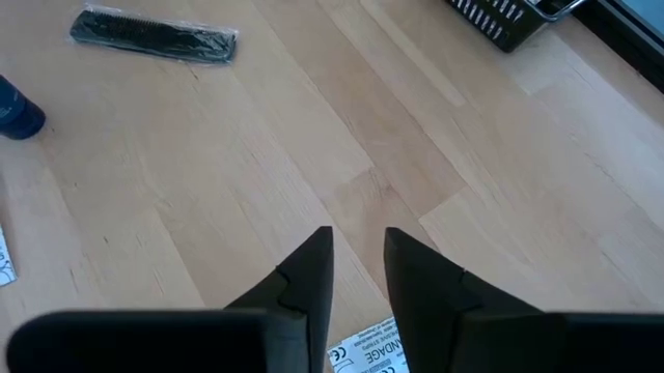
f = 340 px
Lengthwise, the comb comes in at around 12.8 cm.
From the look of it, the comb is 26.4 cm from the camera.
